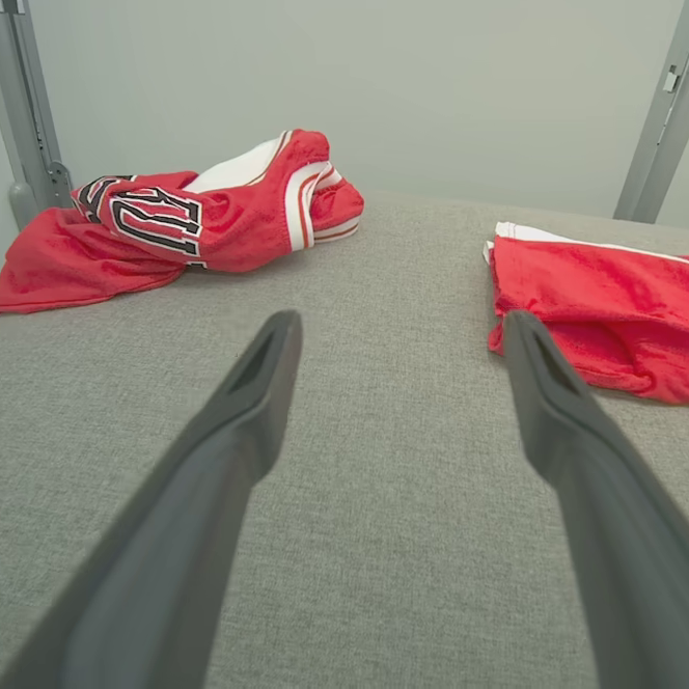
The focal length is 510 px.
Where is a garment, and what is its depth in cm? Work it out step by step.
Pixel: (223, 218)
Edges: (4, 266), (348, 181)
Size in pixels = sqrt((348 - 4)**2 + (266 - 181)**2) = 354 px
Real size ~ 26.3 cm
Depth = focal length * real size / size in pixels = 510 * 26.3 / 354 = 37.9 cm
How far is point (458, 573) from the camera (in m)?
0.211
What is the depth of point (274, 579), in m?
0.204
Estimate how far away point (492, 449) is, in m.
0.256
